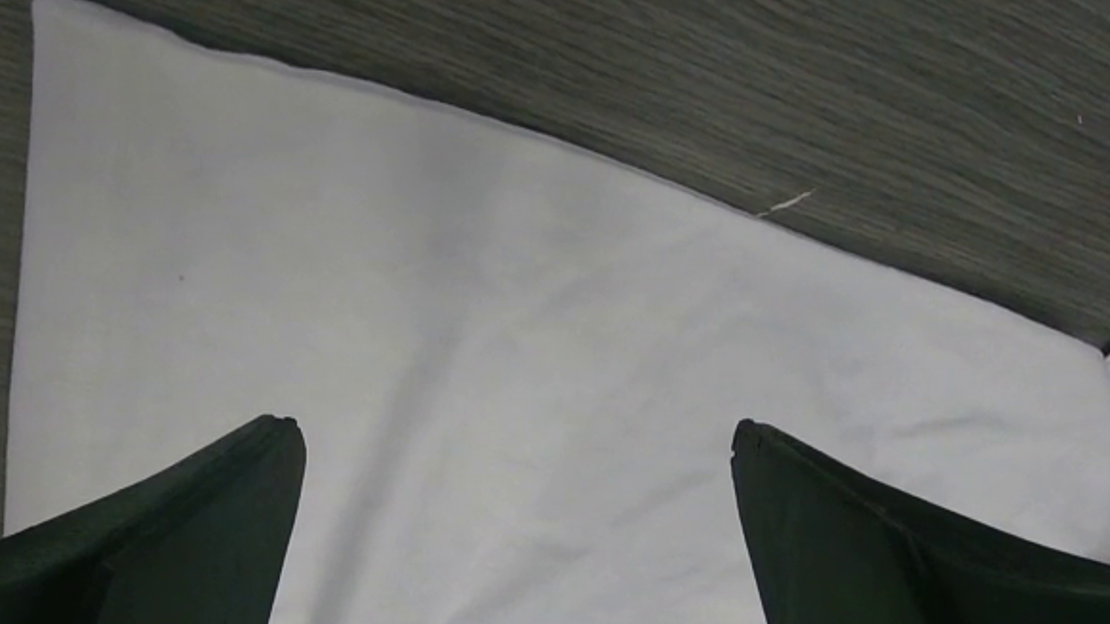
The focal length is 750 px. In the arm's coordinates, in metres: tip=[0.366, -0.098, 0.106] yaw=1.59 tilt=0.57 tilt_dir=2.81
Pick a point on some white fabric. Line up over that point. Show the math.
White fabric: at (516, 337)
Going straight down, the gripper lands at: (455, 300)
Gap right in the picture: about 0.020 m
Gap up in the picture: about -0.014 m
Picture right, in the arm's axes = (cos(yaw), sin(yaw)) = (cos(1.59), sin(1.59)) = (-0.019, 1.000)
Picture up, in the arm's axes = (-sin(yaw), cos(yaw)) = (-1.000, -0.019)
Move = gap right * picture right + gap up * picture up = 0.020 * (-0.019, 1.000) + (-0.014) * (-1.000, -0.019) = (0.014, 0.020) m
New position = tip + move = (0.366, -0.098) + (0.014, 0.020) = (0.380, -0.078) m
Distance to move = sqrt(0.014^2 + 0.020^2) = 0.024 m
Lined up before moving (within 0.02 m)? 0.024 >= 0.02, so no
